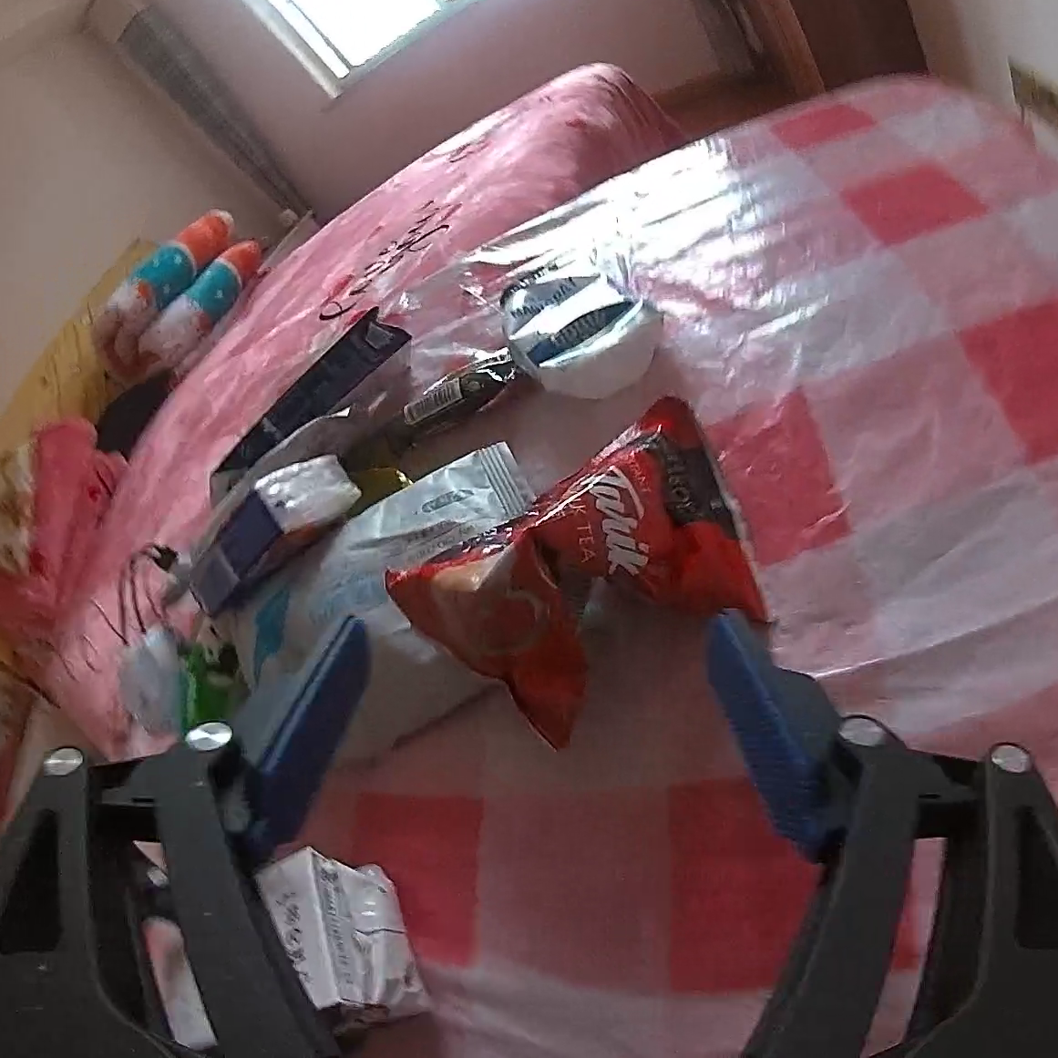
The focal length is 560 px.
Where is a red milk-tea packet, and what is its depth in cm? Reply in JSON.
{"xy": [648, 520], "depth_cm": 13.4}
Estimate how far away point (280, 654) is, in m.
0.171
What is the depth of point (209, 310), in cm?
173.0
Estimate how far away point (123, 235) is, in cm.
189.6
